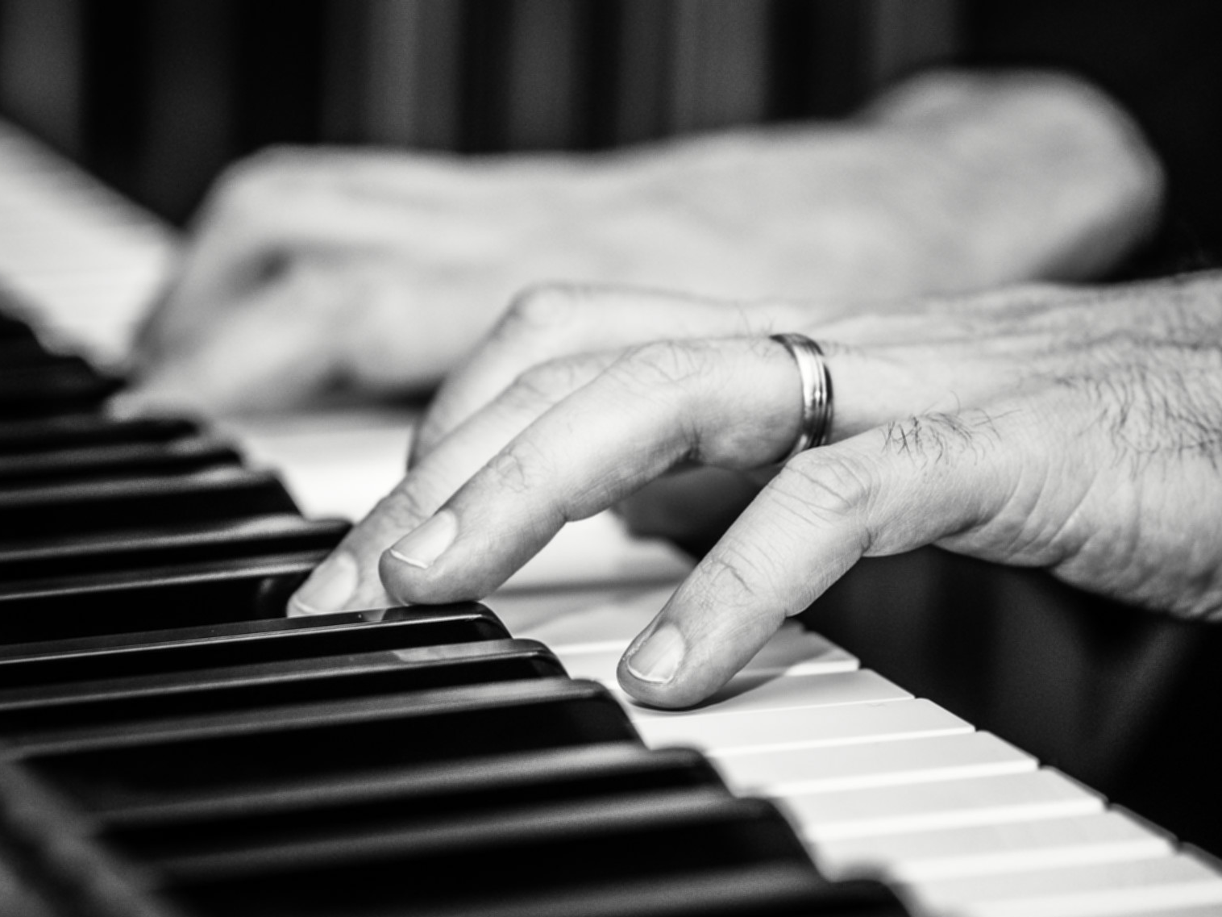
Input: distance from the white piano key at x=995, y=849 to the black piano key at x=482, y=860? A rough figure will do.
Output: 3 inches
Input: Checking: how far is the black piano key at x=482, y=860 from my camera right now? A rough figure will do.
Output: 12 inches
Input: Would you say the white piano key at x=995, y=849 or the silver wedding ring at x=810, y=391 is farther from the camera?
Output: the silver wedding ring
